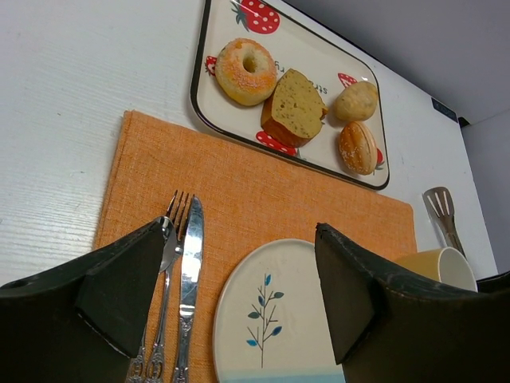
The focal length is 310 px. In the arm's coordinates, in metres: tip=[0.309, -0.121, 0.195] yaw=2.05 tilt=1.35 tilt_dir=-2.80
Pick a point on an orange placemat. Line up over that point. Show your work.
Orange placemat: at (259, 199)
Spot straight below the gripper: (141, 279)
Error right in the picture ~ 0.121 m
Error up in the picture ~ 0.104 m
Picture right, in the arm's axes = (cos(yaw), sin(yaw)) = (cos(2.05), sin(2.05)) = (-0.461, 0.887)
Picture up, in the arm's axes = (-sin(yaw), cos(yaw)) = (-0.887, -0.461)
Move = error right * picture right + error up * picture up = 0.121 * (-0.461, 0.887) + 0.104 * (-0.887, -0.461) = (-0.148, 0.059) m
Goal = tip + move = (0.309, -0.121) + (-0.148, 0.059) = (0.161, -0.062) m
Length of the move = sqrt((-0.148)**2 + 0.059**2) = 0.159 m
Lined up to begin with (within 0.02 m)? 0.159 >= 0.02, so no
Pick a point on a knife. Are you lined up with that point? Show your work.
Knife: at (194, 238)
Spot straight below the gripper: (141, 279)
Error right in the picture ~ 0.046 m
Error up in the picture ~ 0.044 m
Picture right, in the arm's axes = (cos(yaw), sin(yaw)) = (cos(2.05), sin(2.05)) = (-0.461, 0.887)
Picture up, in the arm's axes = (-sin(yaw), cos(yaw)) = (-0.887, -0.461)
Move = error right * picture right + error up * picture up = 0.046 * (-0.461, 0.887) + 0.044 * (-0.887, -0.461) = (-0.060, 0.021) m
Goal = tip + move = (0.309, -0.121) + (-0.060, 0.021) = (0.249, -0.100) m
Length of the move = sqrt((-0.060)**2 + 0.021**2) = 0.064 m
Lined up (within 0.02 m)? 0.064 >= 0.02, so no
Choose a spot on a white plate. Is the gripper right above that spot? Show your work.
White plate: at (276, 274)
Spot straight below the gripper: (141, 279)
Error right in the picture ~ 0.146 m
Error up in the picture ~ 0.017 m
Picture right, in the arm's axes = (cos(yaw), sin(yaw)) = (cos(2.05), sin(2.05)) = (-0.461, 0.887)
Picture up, in the arm's axes = (-sin(yaw), cos(yaw)) = (-0.887, -0.461)
Move = error right * picture right + error up * picture up = 0.146 * (-0.461, 0.887) + 0.017 * (-0.887, -0.461) = (-0.082, 0.122) m
Goal = tip + move = (0.309, -0.121) + (-0.082, 0.122) = (0.227, 0.001) m
Length of the move = sqrt((-0.082)**2 + 0.122**2) = 0.147 m
Lined up (within 0.02 m)? 0.147 >= 0.02, so no
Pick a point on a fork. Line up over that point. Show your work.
Fork: at (156, 362)
Spot straight below the gripper: (141, 279)
Error right in the picture ~ 0.023 m
Error up in the picture ~ -0.068 m
Picture right, in the arm's axes = (cos(yaw), sin(yaw)) = (cos(2.05), sin(2.05)) = (-0.461, 0.887)
Picture up, in the arm's axes = (-sin(yaw), cos(yaw)) = (-0.887, -0.461)
Move = error right * picture right + error up * picture up = 0.023 * (-0.461, 0.887) + (-0.068) * (-0.887, -0.461) = (0.050, 0.052) m
Goal = tip + move = (0.309, -0.121) + (0.050, 0.052) = (0.359, -0.069) m
Length of the move = sqrt(0.050**2 + 0.052**2) = 0.072 m
Lined up to begin with (within 0.02 m)? 0.072 >= 0.02, so no
